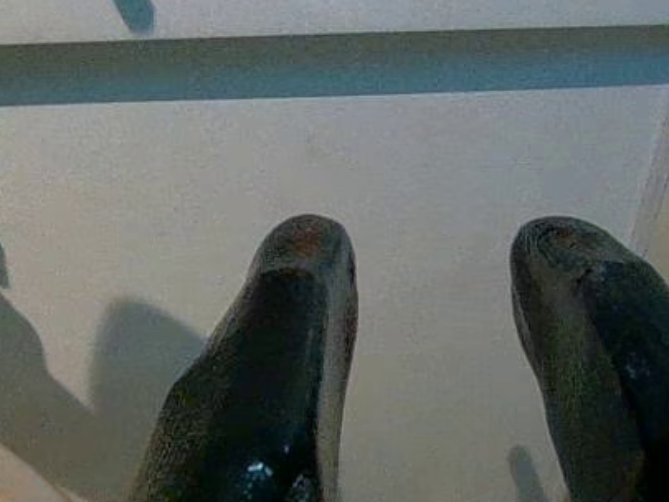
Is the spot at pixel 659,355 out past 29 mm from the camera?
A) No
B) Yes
B

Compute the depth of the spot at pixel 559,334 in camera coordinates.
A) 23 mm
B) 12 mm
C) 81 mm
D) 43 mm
C

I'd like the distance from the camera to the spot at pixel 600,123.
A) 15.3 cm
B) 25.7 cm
B

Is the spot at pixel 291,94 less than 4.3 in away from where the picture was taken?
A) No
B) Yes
A

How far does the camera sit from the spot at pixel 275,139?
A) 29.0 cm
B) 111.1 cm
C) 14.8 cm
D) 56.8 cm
A

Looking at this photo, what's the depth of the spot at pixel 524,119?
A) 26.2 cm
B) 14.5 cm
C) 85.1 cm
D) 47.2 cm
A

